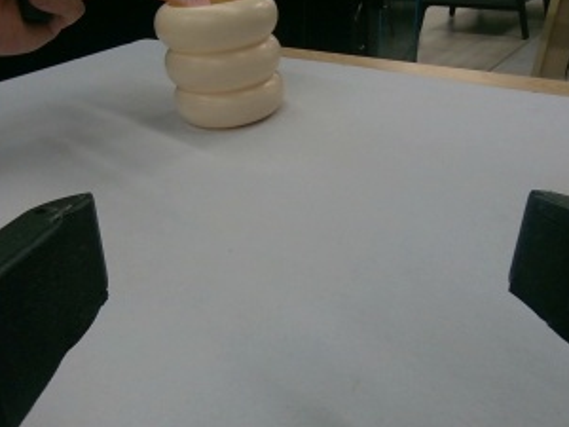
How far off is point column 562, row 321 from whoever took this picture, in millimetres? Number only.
78
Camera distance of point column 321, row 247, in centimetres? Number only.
22.5
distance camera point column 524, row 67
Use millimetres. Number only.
2389
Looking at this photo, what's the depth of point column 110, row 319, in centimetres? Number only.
19.5
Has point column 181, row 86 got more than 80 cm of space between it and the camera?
no
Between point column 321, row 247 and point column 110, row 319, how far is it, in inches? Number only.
4.4
